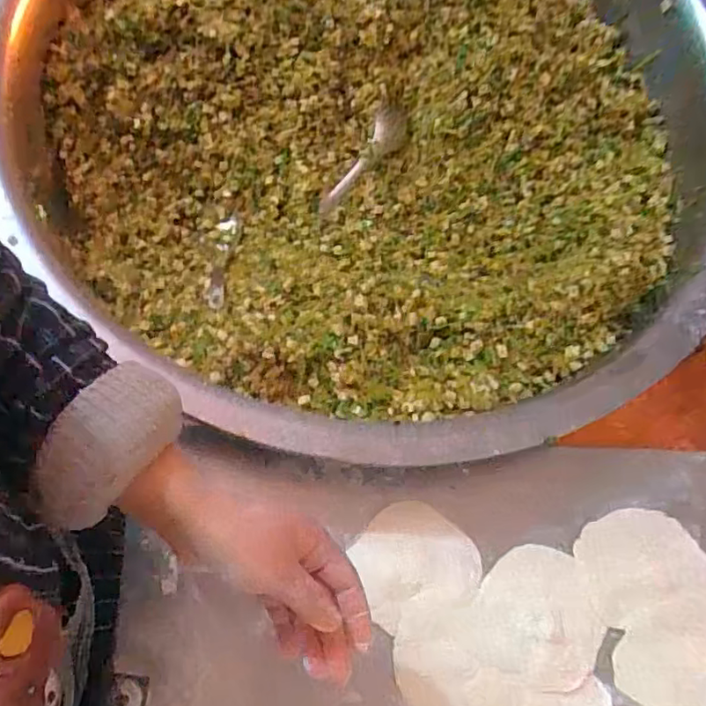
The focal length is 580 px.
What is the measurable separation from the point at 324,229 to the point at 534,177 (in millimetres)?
237

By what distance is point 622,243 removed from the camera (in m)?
0.605

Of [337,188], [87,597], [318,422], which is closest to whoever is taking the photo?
[87,597]

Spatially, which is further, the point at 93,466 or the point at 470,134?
the point at 470,134

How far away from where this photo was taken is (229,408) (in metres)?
0.444

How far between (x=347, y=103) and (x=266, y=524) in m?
0.552

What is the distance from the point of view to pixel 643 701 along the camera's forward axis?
0.477m

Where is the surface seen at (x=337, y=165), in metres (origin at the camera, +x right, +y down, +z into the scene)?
(-0.026, -0.206, 0.703)

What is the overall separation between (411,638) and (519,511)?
147 mm

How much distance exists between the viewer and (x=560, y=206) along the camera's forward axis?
0.692m

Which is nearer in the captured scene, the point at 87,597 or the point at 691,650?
the point at 87,597

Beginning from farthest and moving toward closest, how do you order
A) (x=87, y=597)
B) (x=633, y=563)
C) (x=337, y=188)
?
(x=337, y=188), (x=633, y=563), (x=87, y=597)

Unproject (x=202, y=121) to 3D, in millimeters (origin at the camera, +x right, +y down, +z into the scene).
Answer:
(-175, -255, 678)

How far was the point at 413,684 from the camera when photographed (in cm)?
45.1

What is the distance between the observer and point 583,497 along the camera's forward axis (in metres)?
0.534

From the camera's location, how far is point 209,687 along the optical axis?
423mm

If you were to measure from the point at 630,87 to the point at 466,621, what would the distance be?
0.622m

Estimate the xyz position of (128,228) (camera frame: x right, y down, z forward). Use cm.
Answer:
(-24.6, -13.1, 62.2)

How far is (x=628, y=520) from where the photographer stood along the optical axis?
531 mm

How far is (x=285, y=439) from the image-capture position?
44.5 cm

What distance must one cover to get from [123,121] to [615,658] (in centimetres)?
69.7

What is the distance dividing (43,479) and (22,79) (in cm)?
44.3
